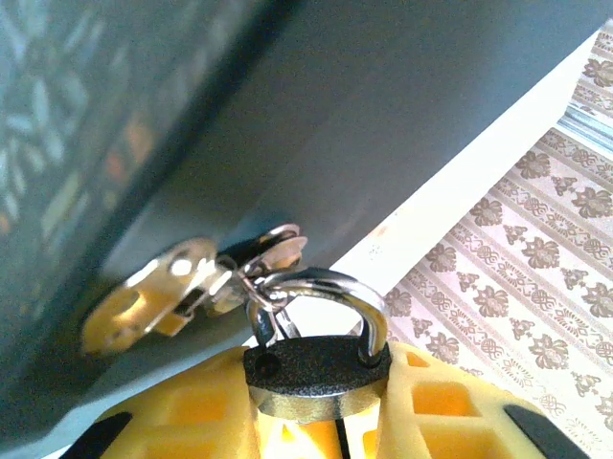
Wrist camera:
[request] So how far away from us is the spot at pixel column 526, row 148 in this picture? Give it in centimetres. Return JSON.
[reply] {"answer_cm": 74.4}
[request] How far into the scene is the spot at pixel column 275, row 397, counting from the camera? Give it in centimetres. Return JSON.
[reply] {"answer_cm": 6.9}
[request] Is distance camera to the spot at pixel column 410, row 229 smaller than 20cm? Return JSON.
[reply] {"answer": false}
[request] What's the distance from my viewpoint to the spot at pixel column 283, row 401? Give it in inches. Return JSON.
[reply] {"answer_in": 2.7}
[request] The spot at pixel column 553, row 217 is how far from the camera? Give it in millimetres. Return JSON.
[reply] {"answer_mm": 769}
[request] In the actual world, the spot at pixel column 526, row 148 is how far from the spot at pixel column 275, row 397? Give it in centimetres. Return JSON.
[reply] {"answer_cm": 83.1}
